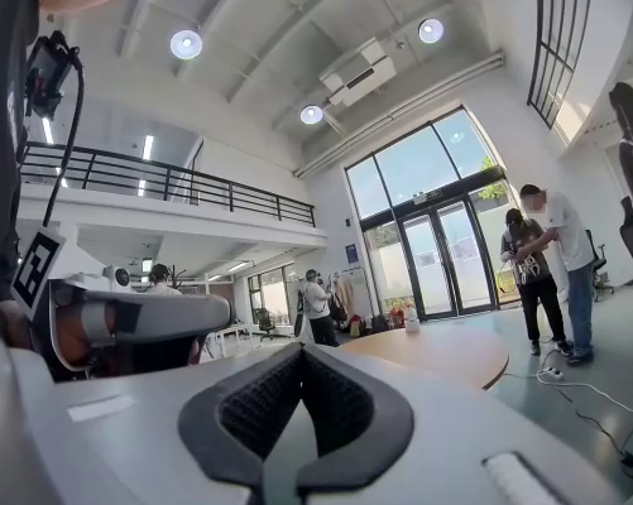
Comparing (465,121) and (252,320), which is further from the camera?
(252,320)

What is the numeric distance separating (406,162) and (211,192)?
4.23 metres

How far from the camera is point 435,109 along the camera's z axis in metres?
3.22

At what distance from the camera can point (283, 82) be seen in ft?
11.56

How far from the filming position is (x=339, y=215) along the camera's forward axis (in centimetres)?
477.7

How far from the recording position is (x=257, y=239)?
11.583 feet

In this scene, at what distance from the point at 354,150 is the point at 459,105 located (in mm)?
2708

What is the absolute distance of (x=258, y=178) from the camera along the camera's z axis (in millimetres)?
4348

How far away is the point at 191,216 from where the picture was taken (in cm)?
266.9

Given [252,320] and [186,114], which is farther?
[252,320]

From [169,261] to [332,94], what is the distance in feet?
17.81

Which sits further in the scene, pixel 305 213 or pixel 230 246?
pixel 305 213

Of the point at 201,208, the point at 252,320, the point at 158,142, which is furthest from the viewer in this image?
the point at 252,320

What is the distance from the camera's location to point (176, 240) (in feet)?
9.55

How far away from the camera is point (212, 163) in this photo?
11.760 ft

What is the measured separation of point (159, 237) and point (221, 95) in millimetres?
3747

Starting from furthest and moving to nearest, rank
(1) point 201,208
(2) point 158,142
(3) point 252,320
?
(3) point 252,320 > (2) point 158,142 > (1) point 201,208

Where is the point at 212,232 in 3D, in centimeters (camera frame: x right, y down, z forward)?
(-170.9, -32.6, 290.6)

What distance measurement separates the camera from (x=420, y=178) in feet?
12.51

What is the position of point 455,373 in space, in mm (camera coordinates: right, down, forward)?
(513, 438, 552)

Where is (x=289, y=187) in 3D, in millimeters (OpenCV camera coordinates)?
(-718, -1791, 5071)

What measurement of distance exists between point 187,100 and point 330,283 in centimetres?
560.4

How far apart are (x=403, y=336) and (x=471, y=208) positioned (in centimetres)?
345.7
